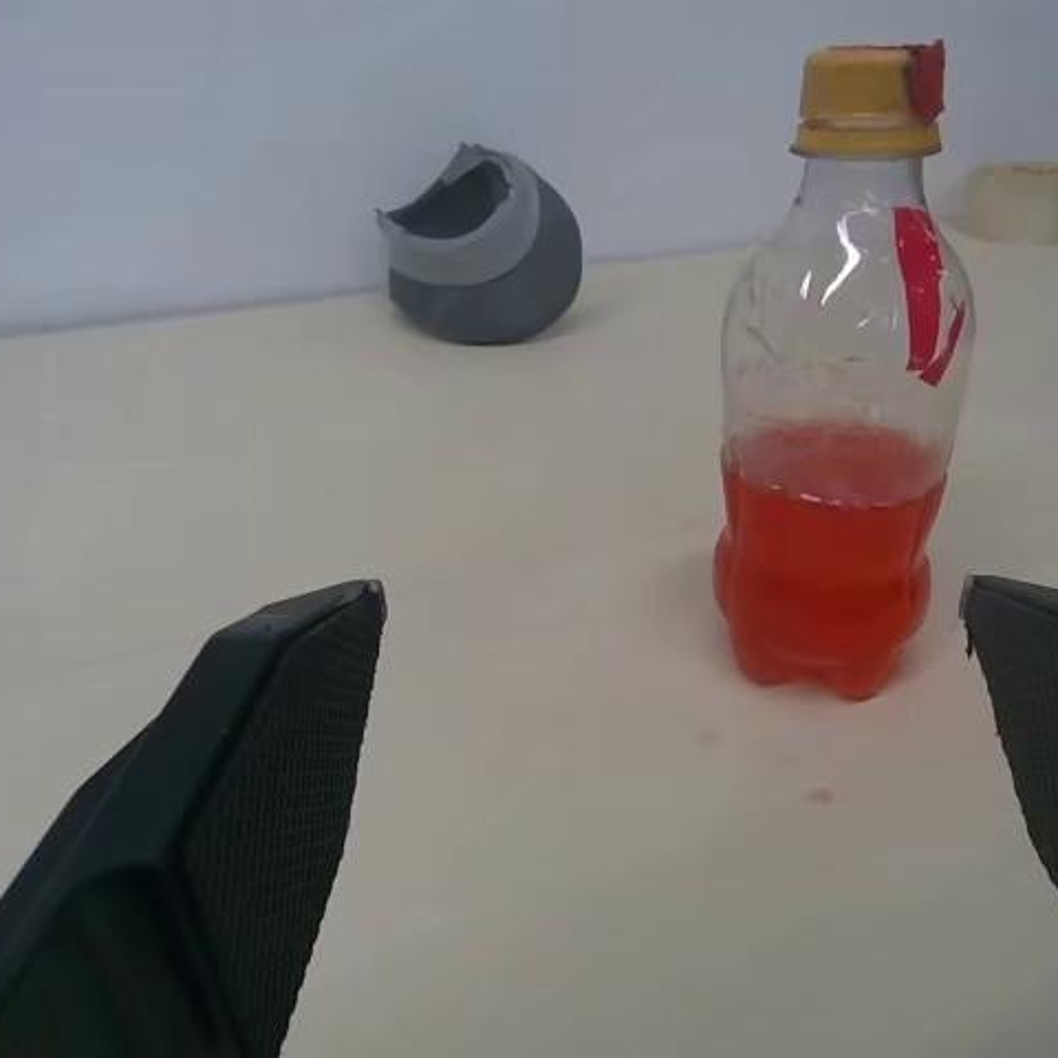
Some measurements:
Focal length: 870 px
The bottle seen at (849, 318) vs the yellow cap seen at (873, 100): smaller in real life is the yellow cap.
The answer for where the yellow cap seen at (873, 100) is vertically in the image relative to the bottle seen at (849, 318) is up.
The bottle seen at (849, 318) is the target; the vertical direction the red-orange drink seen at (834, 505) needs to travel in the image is up.
